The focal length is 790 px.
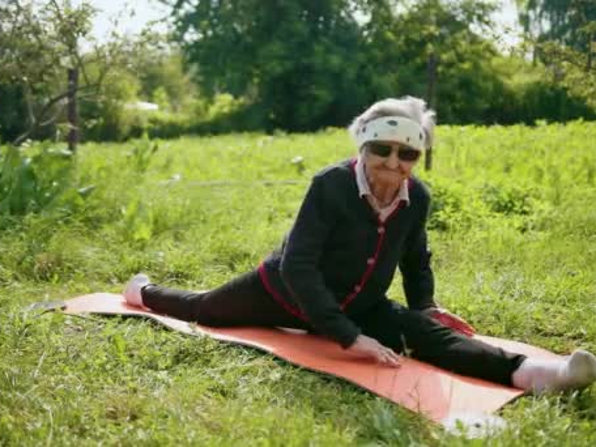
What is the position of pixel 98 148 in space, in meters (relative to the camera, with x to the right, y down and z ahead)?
(-3.69, -1.39, 14.64)

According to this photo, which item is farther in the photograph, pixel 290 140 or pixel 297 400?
pixel 290 140

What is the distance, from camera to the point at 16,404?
8.81 feet

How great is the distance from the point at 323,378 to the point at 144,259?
2.38m

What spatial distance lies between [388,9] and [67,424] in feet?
79.0

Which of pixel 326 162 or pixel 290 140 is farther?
pixel 290 140

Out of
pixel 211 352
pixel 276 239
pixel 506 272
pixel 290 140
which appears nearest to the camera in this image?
pixel 211 352

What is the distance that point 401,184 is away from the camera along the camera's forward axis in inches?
128

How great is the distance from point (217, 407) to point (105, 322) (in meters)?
1.24

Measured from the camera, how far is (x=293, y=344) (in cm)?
344

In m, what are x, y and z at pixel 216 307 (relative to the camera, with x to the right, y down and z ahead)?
(-0.38, 0.39, 3.67)

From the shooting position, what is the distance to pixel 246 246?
541 cm

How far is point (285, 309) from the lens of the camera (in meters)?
3.50

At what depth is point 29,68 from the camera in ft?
24.8

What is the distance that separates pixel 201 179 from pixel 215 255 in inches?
151

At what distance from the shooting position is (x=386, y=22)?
2484 cm

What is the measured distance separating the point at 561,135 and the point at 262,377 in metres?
9.30

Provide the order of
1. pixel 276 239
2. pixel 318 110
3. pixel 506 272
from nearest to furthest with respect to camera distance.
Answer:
pixel 506 272
pixel 276 239
pixel 318 110

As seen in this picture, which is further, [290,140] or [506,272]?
[290,140]

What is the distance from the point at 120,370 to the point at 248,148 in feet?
31.5

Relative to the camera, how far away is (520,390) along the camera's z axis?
9.63 ft

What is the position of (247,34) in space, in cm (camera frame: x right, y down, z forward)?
(-157, -589, 2463)

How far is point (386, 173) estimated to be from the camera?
3.11 metres
